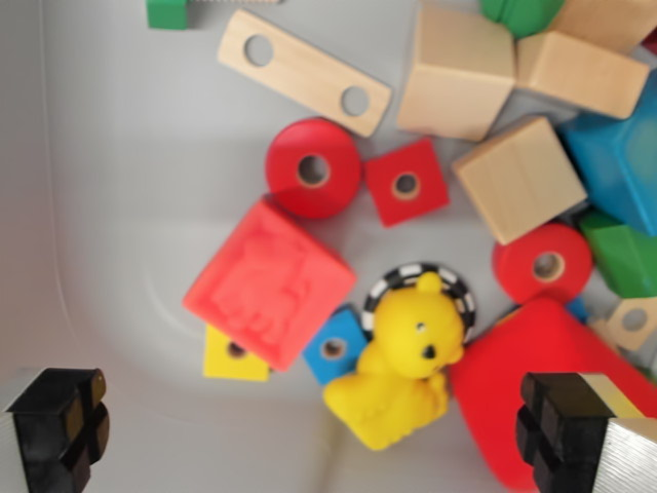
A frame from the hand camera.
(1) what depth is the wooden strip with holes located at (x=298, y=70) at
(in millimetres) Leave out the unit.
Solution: 244
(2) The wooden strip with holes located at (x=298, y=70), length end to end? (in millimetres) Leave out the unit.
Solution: 79
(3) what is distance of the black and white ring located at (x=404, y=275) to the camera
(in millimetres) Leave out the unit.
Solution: 268
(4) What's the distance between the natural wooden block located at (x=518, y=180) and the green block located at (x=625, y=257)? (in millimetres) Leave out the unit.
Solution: 60
